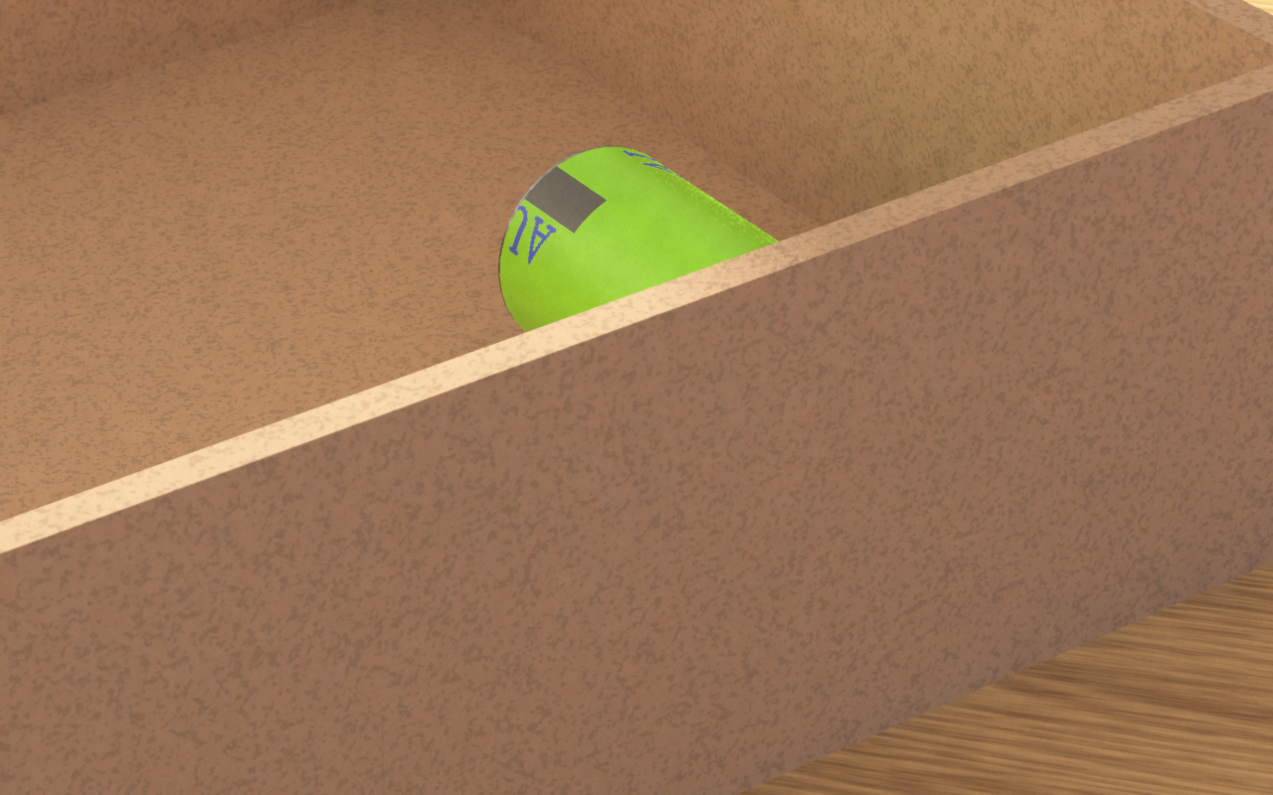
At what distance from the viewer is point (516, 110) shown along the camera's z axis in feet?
3.592

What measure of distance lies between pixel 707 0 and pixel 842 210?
71 millimetres

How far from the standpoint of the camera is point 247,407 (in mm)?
961

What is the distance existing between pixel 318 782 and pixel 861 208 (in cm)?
30.6

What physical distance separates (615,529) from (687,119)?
31.9cm

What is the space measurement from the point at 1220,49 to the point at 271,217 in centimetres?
29.8

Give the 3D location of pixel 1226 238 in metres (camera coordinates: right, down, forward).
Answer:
(0.126, -0.034, 0.831)

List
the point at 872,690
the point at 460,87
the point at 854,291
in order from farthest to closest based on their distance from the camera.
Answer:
the point at 460,87, the point at 872,690, the point at 854,291

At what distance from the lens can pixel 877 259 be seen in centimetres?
77.7

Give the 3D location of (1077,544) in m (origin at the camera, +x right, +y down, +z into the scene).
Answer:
(0.095, 0.032, 0.844)

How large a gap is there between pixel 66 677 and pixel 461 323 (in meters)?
0.297

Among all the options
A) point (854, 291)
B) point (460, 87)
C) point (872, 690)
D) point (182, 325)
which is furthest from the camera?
point (460, 87)

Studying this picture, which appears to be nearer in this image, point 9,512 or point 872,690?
point 872,690

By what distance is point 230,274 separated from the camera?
3.348 feet

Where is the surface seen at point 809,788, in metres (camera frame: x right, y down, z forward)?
(0.036, 0.082, 0.818)

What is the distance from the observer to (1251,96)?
818 mm

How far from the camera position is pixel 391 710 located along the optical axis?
75.5 cm

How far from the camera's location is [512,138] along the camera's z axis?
1.080 m

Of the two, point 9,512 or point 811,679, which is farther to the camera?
point 9,512

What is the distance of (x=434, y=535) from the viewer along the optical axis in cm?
74.3

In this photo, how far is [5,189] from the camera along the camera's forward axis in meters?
1.070

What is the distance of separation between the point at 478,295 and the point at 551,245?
7.1 centimetres
